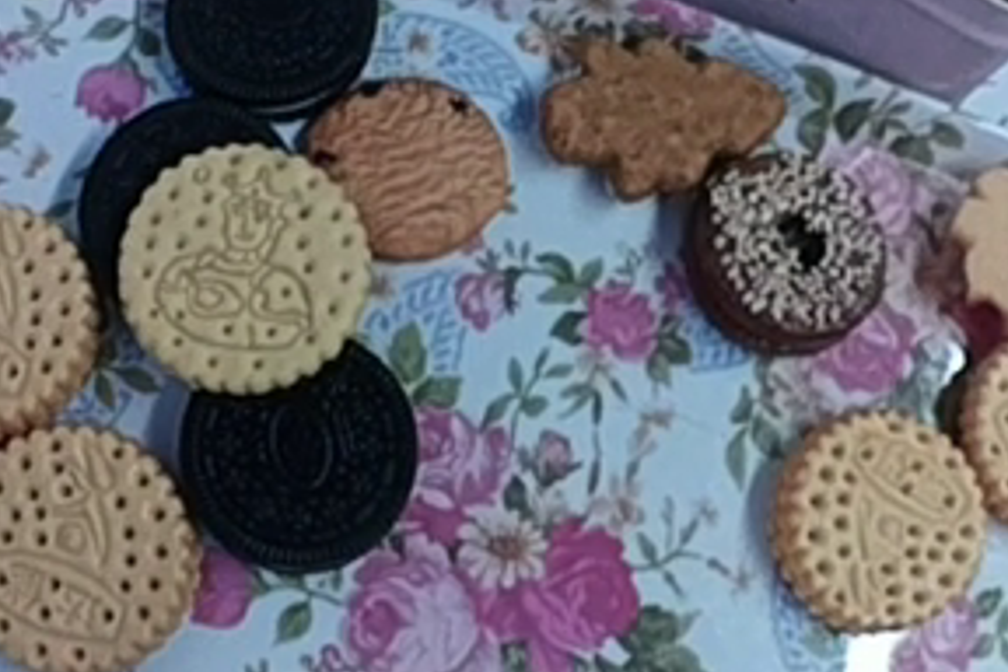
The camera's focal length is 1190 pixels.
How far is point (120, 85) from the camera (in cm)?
23.5
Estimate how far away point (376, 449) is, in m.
0.216
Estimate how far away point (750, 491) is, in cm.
25.0
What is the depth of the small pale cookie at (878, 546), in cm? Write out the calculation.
Real span ≈ 4.5 cm
Opposite edges: (878, 414), (878, 628)
Span in pixels = 628 - 414 = 214 px
Depth = focal length × real span / span in pixels = 1190 × 4.5 / 214 = 25.0 cm
